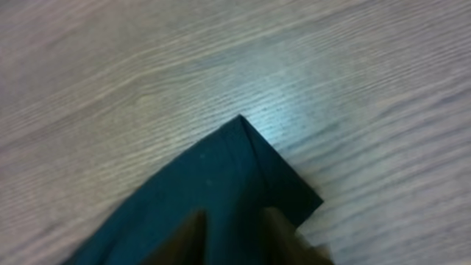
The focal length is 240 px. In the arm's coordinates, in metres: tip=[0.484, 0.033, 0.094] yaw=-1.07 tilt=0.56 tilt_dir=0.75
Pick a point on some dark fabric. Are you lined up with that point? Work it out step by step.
Dark fabric: pixel (229, 177)
Going straight down, the gripper lands at: (252, 189)
Offset right in the image: about -0.019 m
Offset up in the image: about 0.009 m
Image right, in the arm's axes = (cos(yaw), sin(yaw)) = (cos(-1.07), sin(-1.07)) = (0.480, -0.877)
Image up, in the arm's axes = (-sin(yaw), cos(yaw)) = (0.877, 0.480)
Move = offset right * image right + offset up * image up = -0.019 * (0.480, -0.877) + 0.009 * (0.877, 0.480) = (-0.001, 0.021) m
Goal = tip + move = (0.484, 0.033) + (-0.001, 0.021) = (0.483, 0.054) m
Distance to move = sqrt((-0.001)^2 + 0.021^2) = 0.021 m
Lined up (within 0.02 m)? 0.021 >= 0.02, so no
